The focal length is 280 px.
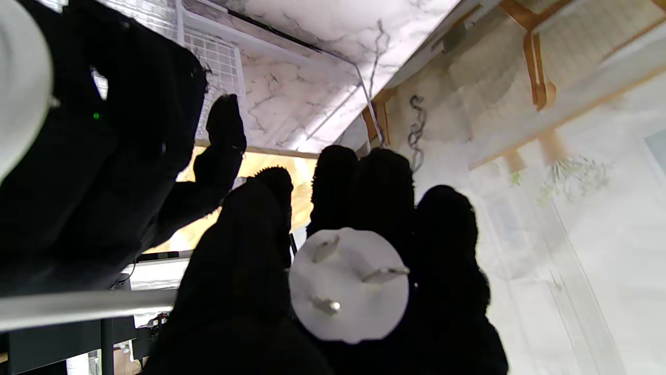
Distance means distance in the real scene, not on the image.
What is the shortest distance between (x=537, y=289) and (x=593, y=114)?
278 mm

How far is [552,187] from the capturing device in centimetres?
44.8

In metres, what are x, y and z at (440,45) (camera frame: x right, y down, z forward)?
(0.271, -0.365, 0.670)

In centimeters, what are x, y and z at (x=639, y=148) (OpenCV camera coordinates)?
(41.3, -6.8, 36.7)

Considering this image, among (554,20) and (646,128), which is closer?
(646,128)

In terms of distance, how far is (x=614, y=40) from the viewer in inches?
15.89

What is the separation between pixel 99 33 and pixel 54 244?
0.205ft

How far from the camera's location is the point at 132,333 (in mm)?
1162

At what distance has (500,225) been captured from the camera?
0.510 metres

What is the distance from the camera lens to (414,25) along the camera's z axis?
1.290 ft

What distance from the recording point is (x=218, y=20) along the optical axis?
1.036ft

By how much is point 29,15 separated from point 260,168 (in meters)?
0.223

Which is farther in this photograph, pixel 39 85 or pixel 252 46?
pixel 252 46

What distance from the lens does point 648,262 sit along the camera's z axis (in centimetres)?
35.1

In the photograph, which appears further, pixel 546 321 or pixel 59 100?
pixel 546 321

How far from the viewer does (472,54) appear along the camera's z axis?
0.603 metres

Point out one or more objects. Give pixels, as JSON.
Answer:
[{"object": "white plug", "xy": [349, 284]}]

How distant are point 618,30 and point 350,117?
0.420 meters
